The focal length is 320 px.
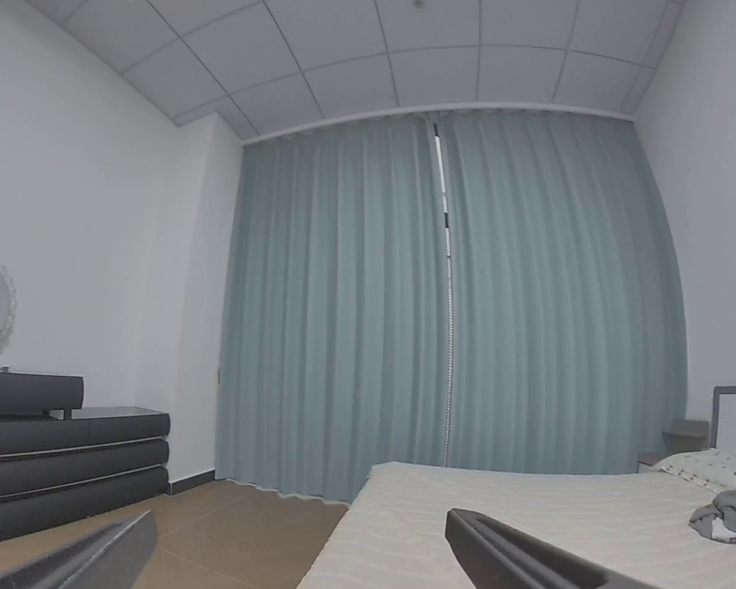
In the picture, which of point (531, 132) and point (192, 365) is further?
point (531, 132)

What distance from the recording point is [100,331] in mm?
1523

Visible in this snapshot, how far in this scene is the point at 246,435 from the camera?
1973mm

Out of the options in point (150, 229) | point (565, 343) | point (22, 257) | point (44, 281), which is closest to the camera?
point (22, 257)

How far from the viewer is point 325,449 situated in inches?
73.51

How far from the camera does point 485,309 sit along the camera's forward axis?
1.962 m

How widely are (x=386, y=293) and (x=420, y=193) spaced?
763 millimetres

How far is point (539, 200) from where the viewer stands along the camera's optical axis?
6.934ft

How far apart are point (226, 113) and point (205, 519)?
117.49 inches

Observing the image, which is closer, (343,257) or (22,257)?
(22,257)

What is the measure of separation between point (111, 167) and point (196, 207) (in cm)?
67.5

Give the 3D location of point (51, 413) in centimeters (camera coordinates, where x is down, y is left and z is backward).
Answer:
(51.4, 154.0, -97.5)

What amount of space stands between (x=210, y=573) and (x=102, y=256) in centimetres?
194.0

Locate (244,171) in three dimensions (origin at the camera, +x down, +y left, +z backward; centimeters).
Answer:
(-114.3, 105.2, -266.9)

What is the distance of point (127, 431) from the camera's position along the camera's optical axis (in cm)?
130.9

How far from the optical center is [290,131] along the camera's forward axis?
8.669 ft

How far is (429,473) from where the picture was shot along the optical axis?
4.363 feet

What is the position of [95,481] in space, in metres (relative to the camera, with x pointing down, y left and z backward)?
(0.923, 1.389, -1.040)

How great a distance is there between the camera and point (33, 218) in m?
1.137

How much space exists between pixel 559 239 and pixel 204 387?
2.636m

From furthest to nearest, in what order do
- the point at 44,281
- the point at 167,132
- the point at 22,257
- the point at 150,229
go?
the point at 167,132, the point at 150,229, the point at 44,281, the point at 22,257

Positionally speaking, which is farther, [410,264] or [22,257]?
[410,264]

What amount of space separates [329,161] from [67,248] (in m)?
1.963
